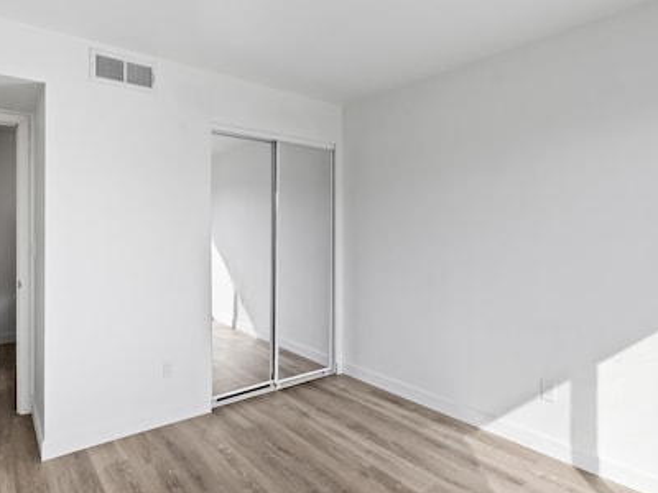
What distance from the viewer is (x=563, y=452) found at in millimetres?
2759

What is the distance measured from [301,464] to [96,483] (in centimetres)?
115

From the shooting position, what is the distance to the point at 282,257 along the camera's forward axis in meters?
3.69

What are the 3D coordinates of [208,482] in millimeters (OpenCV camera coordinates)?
(-678, 1294, 2326)

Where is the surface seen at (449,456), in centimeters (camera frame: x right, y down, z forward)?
(72, 128, 275)

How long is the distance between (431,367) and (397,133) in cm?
192

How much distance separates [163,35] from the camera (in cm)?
250

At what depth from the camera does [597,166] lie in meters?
2.60

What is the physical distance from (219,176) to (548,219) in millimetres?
2387

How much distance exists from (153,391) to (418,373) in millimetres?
2040

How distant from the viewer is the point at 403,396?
3.65 metres

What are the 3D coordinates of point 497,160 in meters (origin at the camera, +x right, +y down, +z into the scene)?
(1.13, -0.60, 3.03)

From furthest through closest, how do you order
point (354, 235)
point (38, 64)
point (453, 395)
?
point (354, 235), point (453, 395), point (38, 64)

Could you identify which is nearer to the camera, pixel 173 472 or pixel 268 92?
pixel 173 472

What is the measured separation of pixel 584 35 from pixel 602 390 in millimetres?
2035

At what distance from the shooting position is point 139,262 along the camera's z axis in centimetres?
279

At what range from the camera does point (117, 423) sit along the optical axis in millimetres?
2711

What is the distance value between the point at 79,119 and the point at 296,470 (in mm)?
2497

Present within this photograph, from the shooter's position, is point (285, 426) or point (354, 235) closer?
point (285, 426)

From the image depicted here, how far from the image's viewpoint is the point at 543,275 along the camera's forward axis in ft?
9.34

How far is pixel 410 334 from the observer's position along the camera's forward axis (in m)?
3.61

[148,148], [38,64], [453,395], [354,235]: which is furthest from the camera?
[354,235]

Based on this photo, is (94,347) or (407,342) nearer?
(94,347)
